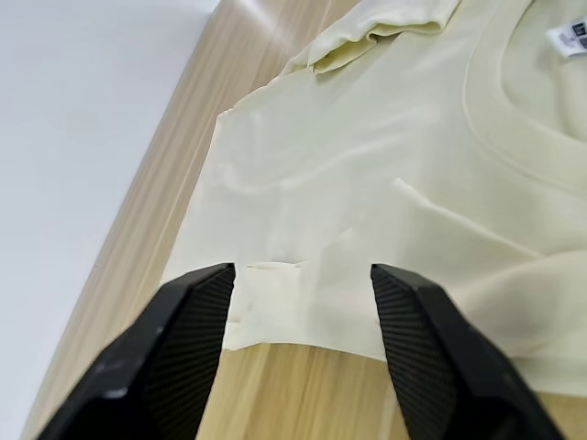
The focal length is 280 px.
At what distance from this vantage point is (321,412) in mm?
156

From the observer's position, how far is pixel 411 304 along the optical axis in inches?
2.73

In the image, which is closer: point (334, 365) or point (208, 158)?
point (334, 365)

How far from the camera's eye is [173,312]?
2.50 inches

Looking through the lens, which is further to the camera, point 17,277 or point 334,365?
point 17,277

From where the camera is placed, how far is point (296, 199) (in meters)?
0.239

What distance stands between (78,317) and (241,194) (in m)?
0.456

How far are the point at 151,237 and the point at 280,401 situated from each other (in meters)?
0.363

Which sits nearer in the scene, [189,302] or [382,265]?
[189,302]

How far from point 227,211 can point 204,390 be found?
255mm

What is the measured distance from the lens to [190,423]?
0.069 m

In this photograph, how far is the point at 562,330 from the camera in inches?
4.38

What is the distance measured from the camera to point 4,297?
0.485 metres

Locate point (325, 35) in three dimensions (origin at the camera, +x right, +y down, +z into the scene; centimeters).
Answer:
(2.6, -19.6, 27.1)

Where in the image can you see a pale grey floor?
(73,137)

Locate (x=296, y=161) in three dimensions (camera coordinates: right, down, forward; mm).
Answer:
(-1, -71, 261)

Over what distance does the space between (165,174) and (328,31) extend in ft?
1.215

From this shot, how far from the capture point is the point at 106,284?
491 mm
